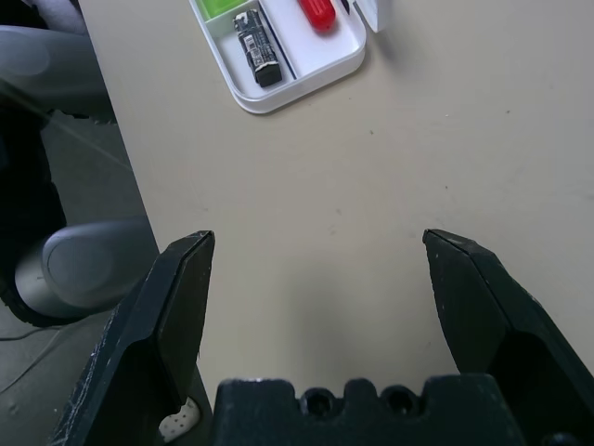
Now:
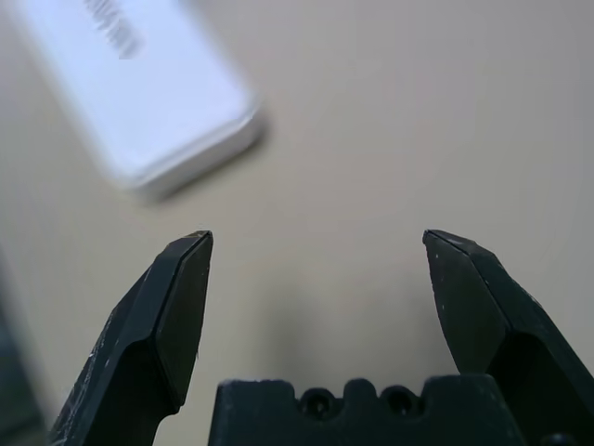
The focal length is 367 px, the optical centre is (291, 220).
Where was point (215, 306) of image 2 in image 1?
[308, 222]
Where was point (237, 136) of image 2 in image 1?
[343, 63]
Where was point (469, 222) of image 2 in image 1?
[571, 174]
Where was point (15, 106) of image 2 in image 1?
[141, 21]
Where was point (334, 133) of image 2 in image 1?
[441, 67]
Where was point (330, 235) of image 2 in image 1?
[423, 170]
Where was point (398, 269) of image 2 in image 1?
[485, 211]
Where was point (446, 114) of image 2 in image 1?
[573, 54]
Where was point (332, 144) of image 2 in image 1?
[438, 79]
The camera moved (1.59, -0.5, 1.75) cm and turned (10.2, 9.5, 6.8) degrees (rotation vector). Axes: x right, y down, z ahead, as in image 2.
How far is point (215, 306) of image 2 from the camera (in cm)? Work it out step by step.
In image 1: (308, 222)
Lens distortion: small
Without the rotation = (308, 222) rotated by (-10.2, -9.5, -6.8) degrees = (251, 290)
Shift in x = 251 - 215 = 36 px
Pixels from centre = 251 - 291 = -40 px
Depth = (focal length × move right - pixels from centre × move ahead) / shift = (367 × 1.59 - (-40) × 1.75) / 36 = (583.53 - (-70)) / 36 = 653.53 / 36 = 18.2 cm
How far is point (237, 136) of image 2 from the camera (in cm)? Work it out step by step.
In image 1: (343, 63)
Lens distortion: small
Without the rotation = (343, 63) rotated by (-10.2, -9.5, -6.8) degrees = (267, 135)
Shift in x = 267 - 237 = 30 px
Pixels from centre = 267 - 291 = -24 px
Depth = (focal length × move right - pixels from centre × move ahead) / shift = (367 × 1.59 - (-24) × 1.75) / 30 = (583.53 - (-42)) / 30 = 625.53 / 30 = 20.9 cm
